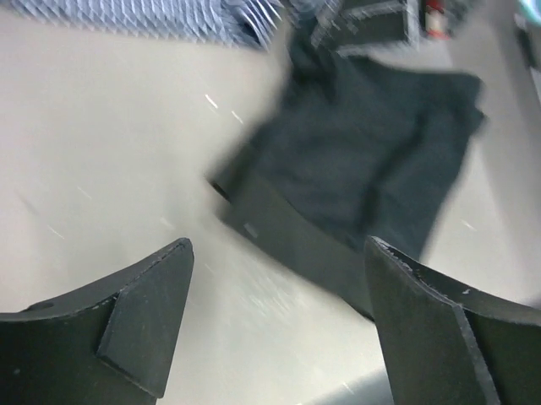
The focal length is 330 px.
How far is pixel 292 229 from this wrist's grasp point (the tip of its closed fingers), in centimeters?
9.2

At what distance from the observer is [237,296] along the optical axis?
221 mm

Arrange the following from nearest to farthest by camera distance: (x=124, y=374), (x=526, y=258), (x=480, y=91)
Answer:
(x=124, y=374) < (x=480, y=91) < (x=526, y=258)

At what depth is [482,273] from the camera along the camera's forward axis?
32.0 centimetres

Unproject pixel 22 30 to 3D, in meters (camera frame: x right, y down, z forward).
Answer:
(-0.152, -0.104, 0.197)

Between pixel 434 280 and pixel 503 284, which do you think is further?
pixel 503 284

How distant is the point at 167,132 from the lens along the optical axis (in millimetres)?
221

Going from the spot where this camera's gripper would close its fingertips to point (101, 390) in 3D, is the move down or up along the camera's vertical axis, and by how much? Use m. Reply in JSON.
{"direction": "down", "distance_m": 0.025}

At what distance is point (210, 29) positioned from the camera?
24.1cm

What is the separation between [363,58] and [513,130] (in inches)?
8.68

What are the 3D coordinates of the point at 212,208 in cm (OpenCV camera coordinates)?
(-4.2, 0.4, 22.5)

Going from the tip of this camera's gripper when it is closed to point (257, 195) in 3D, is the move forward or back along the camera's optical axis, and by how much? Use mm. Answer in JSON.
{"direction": "forward", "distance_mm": 86}

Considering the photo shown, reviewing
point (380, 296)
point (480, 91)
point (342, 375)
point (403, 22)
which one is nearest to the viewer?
point (380, 296)

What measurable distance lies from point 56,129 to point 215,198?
0.104 m

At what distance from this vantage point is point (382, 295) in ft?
0.402

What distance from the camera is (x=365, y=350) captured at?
25.4 cm

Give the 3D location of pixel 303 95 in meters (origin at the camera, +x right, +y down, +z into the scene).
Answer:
(0.023, -0.087, 0.268)

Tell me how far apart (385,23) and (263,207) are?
0.143m

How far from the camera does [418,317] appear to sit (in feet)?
0.295

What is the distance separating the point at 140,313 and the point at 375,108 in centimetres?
26.5

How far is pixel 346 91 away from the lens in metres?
0.283

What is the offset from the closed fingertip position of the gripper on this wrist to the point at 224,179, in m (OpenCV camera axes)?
(-0.036, -0.036, 0.081)

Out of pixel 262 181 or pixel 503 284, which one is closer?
pixel 262 181

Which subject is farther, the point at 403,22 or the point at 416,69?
the point at 416,69

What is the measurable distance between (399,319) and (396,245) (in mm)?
180

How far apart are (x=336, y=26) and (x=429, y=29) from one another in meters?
0.064

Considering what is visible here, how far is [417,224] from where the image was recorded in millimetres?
291
